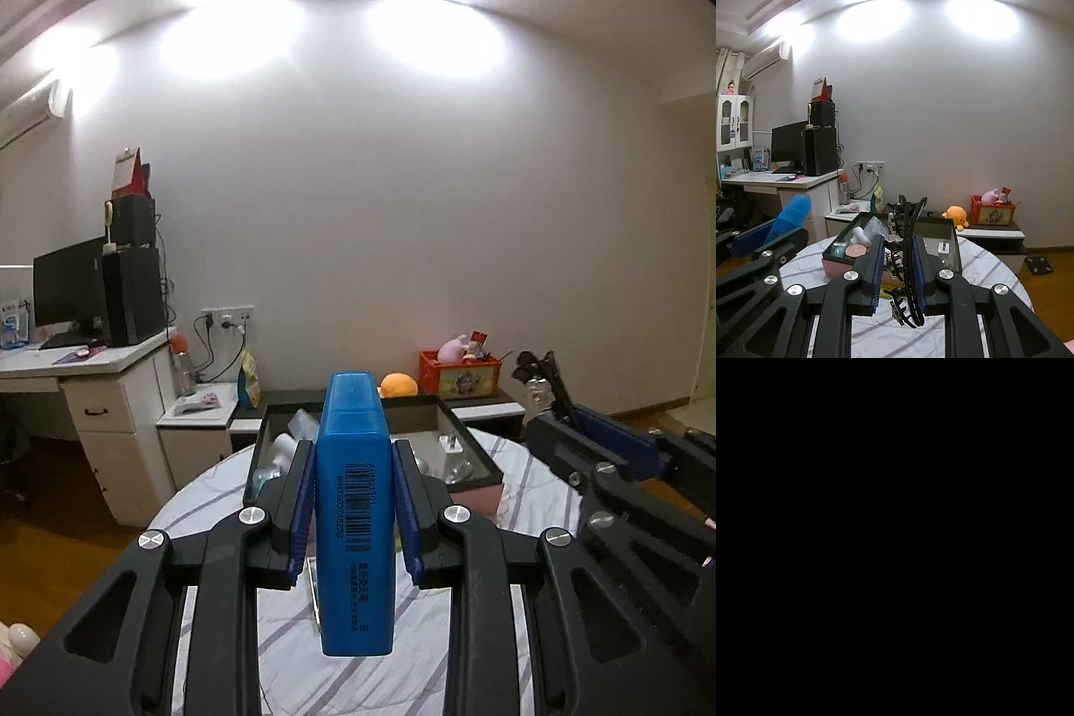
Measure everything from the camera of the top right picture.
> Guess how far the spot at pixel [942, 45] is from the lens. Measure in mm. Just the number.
1184
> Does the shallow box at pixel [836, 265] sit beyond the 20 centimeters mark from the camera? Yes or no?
Yes.
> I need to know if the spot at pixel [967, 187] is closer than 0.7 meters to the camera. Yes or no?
No.
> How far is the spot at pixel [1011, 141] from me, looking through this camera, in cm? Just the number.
122.5
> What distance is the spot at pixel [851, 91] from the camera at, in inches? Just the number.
56.4
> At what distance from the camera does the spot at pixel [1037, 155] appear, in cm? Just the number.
118.4
